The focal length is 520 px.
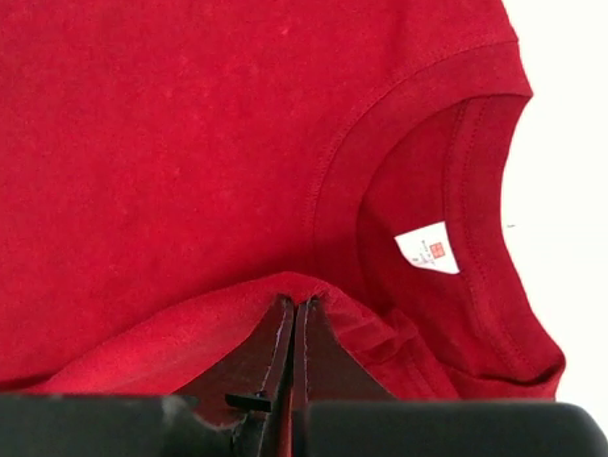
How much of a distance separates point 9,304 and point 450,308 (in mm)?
227

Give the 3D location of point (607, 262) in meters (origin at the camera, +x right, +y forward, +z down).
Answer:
(0.145, 0.240, 0.016)

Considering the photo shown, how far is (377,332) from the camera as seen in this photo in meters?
0.23

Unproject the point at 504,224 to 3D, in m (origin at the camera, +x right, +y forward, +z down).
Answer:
(0.095, 0.240, -0.002)

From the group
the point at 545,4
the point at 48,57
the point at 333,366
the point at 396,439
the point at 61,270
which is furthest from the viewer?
the point at 61,270

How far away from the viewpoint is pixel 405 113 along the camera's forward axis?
0.23 m

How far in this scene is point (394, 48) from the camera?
0.22m

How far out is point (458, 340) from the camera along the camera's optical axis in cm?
25.5

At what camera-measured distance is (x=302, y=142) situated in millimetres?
234

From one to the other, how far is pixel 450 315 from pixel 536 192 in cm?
7.1

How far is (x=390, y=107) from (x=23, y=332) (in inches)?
8.72

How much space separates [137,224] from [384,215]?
0.12 metres

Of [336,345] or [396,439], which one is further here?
[336,345]

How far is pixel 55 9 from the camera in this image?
0.750 feet

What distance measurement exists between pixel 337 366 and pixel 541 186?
0.592 ft

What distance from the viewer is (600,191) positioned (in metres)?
0.23

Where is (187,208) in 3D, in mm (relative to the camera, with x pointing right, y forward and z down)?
(-55, 248, -9)

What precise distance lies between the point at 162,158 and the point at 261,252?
6.3 cm

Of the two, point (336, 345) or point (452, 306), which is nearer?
point (336, 345)

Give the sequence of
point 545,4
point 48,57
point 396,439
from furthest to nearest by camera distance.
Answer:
point 48,57, point 545,4, point 396,439

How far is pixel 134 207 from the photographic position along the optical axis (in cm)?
25.0

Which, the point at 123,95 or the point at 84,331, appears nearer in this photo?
the point at 123,95

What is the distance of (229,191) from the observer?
0.24 metres
